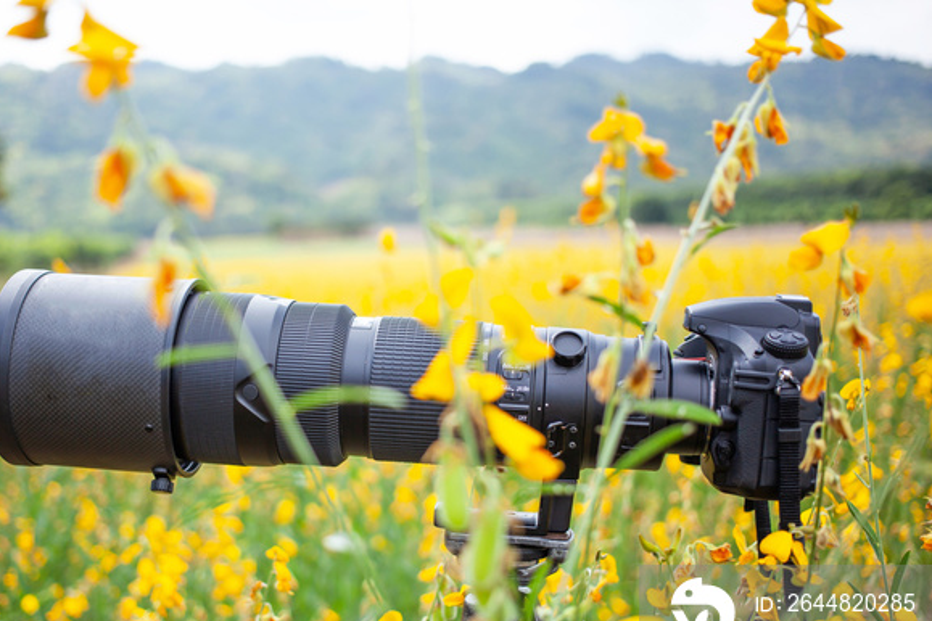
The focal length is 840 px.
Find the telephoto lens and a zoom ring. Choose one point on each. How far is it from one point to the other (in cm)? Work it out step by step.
Telephoto lens: at (221, 412), depth ≈ 55.1 cm
Zoom ring: at (313, 374), depth ≈ 54.7 cm
Gap across the image ≈ 6.5 cm
Depth gap = 55.1 - 54.7 = 0.4 cm
Distance = √(gap across the image² + depth gap²) = √(6.5² + 0.4²) = 6.5 cm
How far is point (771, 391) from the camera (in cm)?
50.8
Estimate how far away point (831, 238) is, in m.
0.35
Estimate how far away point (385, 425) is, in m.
0.55
